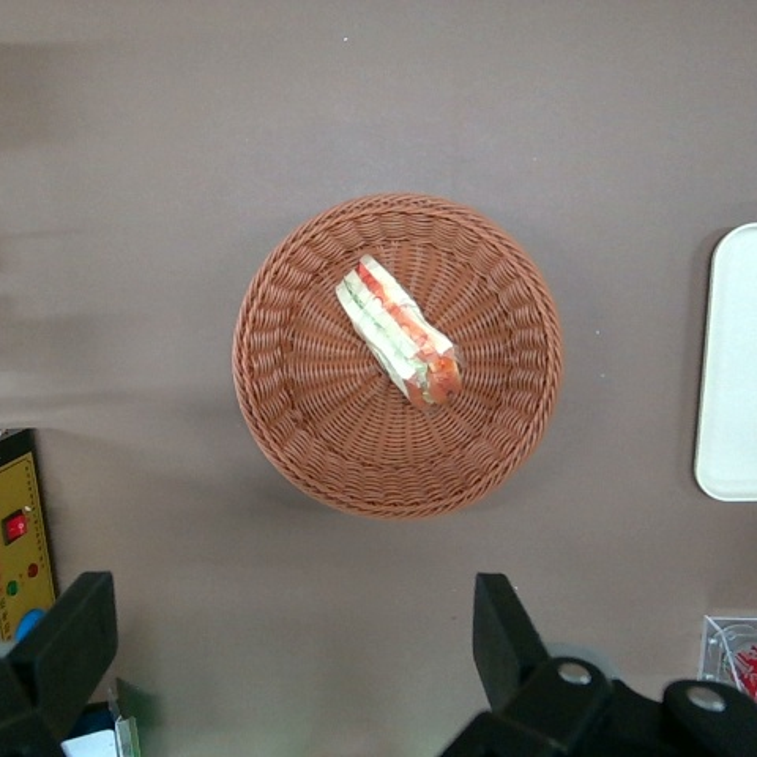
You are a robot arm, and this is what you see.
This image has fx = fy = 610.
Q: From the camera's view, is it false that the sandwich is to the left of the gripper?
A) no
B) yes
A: B)
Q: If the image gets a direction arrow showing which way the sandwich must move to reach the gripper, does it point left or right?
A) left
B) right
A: A)
